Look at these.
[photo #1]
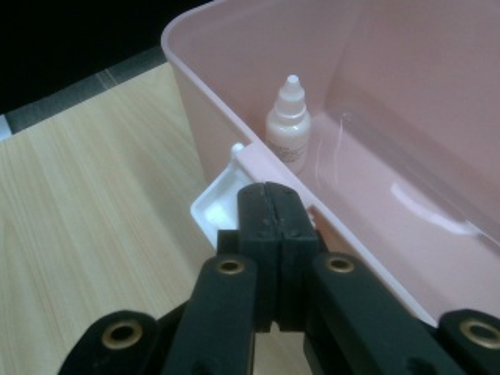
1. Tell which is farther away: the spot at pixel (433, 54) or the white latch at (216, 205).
The spot at pixel (433, 54) is the farther one.
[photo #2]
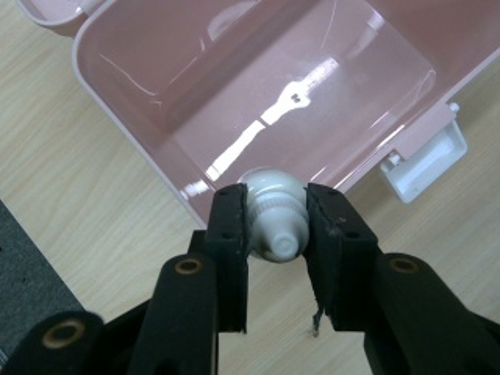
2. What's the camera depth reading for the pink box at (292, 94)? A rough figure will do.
Close to 29 centimetres.
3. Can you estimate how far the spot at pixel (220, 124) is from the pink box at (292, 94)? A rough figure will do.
Looks like 7 centimetres.
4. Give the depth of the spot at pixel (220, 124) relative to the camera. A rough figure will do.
Close to 30 centimetres.
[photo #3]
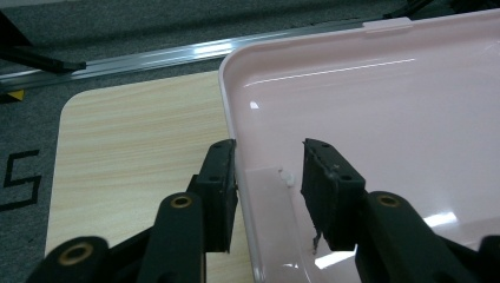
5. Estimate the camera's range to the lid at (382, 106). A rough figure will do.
Looks like 18 centimetres.
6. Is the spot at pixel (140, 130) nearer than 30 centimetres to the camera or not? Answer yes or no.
Yes
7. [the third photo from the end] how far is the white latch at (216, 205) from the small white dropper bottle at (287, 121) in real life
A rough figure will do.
Estimated: 10 centimetres.
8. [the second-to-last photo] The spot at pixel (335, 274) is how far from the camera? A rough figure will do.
About 7 centimetres from the camera.
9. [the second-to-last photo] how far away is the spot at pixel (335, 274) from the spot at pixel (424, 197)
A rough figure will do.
My estimate is 24 centimetres.
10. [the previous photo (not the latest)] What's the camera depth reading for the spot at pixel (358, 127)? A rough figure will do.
That's 29 centimetres.
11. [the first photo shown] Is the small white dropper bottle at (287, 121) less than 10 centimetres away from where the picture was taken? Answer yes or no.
No
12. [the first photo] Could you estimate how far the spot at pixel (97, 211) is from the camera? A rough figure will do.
26 centimetres or so.
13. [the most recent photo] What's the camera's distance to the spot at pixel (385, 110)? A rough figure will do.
18 centimetres from the camera.
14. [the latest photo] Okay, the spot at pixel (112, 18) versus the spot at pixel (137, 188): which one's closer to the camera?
The spot at pixel (137, 188) is nearer.
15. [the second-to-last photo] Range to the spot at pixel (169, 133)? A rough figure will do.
That's 30 centimetres.
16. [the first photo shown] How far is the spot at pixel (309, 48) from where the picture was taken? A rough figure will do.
About 24 centimetres from the camera.
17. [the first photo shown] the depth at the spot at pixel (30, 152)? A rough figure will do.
It's about 29 centimetres away.
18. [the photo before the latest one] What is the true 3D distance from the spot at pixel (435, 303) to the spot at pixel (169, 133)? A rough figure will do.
About 27 centimetres.
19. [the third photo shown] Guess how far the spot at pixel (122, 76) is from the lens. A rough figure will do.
About 101 centimetres.
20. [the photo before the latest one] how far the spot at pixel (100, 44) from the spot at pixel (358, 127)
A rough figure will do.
Close to 20 centimetres.
